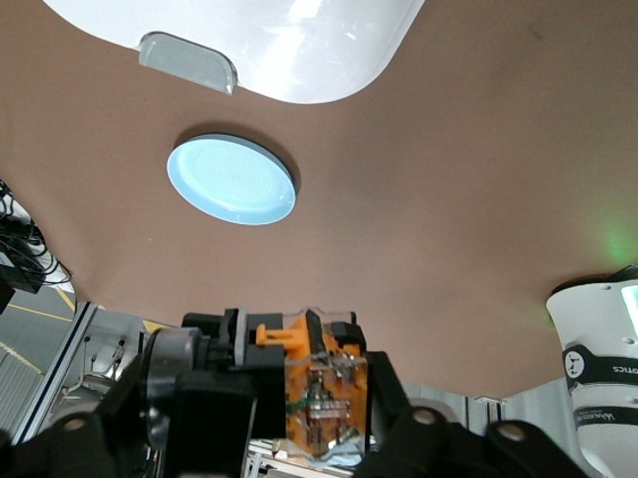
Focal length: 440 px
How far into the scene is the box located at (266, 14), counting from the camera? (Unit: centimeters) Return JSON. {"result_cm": 25.2}
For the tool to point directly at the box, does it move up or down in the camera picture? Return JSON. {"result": "up"}
